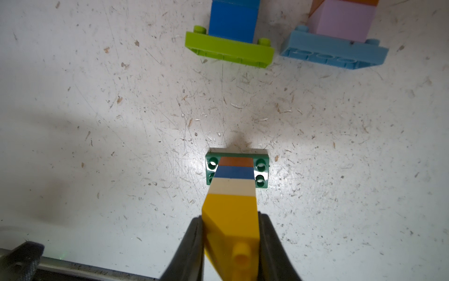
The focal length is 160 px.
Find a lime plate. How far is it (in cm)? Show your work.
Position in the image: (228, 49)
Opposite edges: (185, 38), (273, 55)
Size in the image = √((273 - 185)² + (55 - 38)²) = 90 px
True size ≈ 6.2 cm
Distance from the camera = focal length × true size / size in the image = 160 × 6.2 / 90 = 11.0 cm
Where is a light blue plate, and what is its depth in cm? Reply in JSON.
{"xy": [334, 54], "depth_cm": 10.6}
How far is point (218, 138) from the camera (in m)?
0.159
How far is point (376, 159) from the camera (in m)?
0.152
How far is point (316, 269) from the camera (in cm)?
19.0
